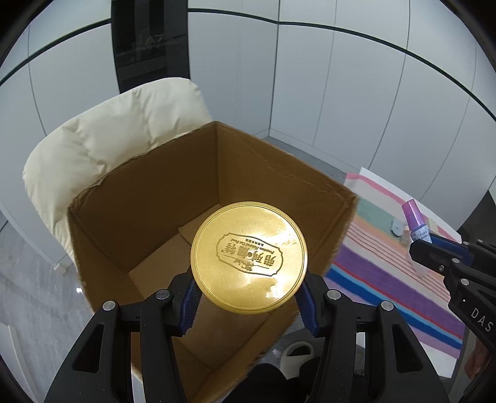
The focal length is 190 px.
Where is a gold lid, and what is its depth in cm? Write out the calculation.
Pixel: (248, 251)
Edge pixels: (190, 257), (307, 257)
Size in pixels = 307 − 190 = 117 px
Actual size ≈ 5.6 cm
Depth = focal length × actual size / size in pixels = 190 × 5.6 / 117 = 9.1 cm
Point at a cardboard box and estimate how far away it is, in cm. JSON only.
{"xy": [133, 225], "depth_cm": 28.7}
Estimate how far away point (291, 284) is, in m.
0.081
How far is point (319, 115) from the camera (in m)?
1.164
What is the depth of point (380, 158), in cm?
101.1
